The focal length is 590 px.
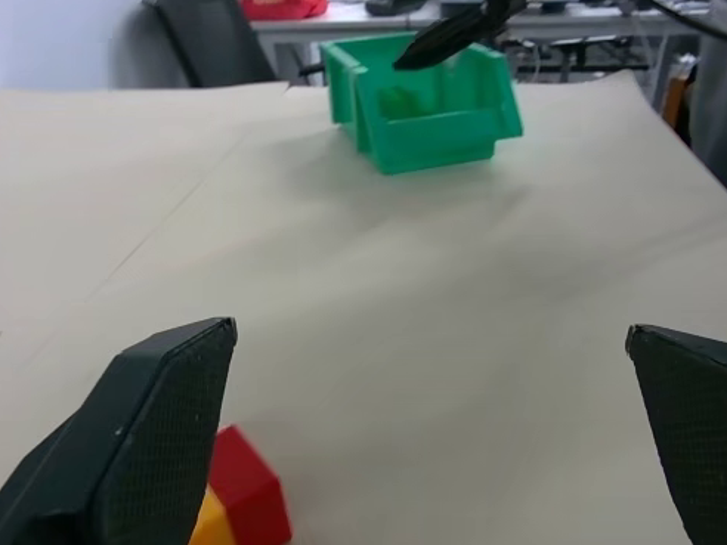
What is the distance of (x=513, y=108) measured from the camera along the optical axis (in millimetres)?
471

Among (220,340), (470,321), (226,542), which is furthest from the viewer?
(470,321)

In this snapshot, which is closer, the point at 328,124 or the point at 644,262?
the point at 644,262

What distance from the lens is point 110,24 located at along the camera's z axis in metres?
0.92

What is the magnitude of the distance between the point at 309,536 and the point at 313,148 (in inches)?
16.02

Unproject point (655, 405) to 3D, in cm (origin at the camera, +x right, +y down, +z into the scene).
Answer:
(4.7, 2.2, 9.1)

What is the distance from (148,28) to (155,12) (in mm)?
34

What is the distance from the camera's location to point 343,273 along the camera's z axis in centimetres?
34.2

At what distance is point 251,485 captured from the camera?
0.17 m

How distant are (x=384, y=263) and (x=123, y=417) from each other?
287 millimetres

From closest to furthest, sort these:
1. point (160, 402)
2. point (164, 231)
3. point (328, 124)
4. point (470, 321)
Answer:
point (160, 402) < point (470, 321) < point (164, 231) < point (328, 124)

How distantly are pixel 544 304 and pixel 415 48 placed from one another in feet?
0.77

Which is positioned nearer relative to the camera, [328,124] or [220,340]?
[220,340]

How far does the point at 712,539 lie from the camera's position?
7.2cm

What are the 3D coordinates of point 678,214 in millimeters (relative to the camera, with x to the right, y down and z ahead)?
(214, -39, 385)

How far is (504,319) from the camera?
0.29 m

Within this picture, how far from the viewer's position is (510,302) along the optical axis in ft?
0.99

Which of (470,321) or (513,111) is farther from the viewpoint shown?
(513,111)

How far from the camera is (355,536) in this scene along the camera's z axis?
186 mm

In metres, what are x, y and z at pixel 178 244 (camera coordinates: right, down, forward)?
(-0.122, -0.018, 0.393)

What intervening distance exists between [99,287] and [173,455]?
306 millimetres

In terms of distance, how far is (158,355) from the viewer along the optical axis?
76 millimetres
